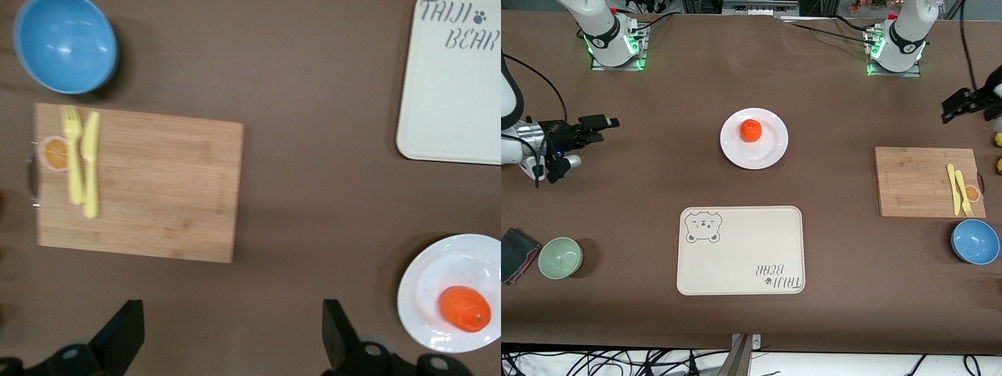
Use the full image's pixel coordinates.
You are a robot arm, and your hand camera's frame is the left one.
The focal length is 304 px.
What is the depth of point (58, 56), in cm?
45.8
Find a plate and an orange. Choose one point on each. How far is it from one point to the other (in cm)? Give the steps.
Plate: pixel (437, 270), depth ≈ 54.4 cm
Orange: pixel (463, 308), depth ≈ 50.2 cm
Difference in the image plane ≈ 5.5 cm
Depth difference = 54.4 − 50.2 = 4.2 cm
Total distance = √(difference in the image plane² + depth difference²) = √(5.5² + 4.2²) = 6.9 cm
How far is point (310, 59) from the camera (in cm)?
48.2
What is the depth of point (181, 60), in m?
0.478
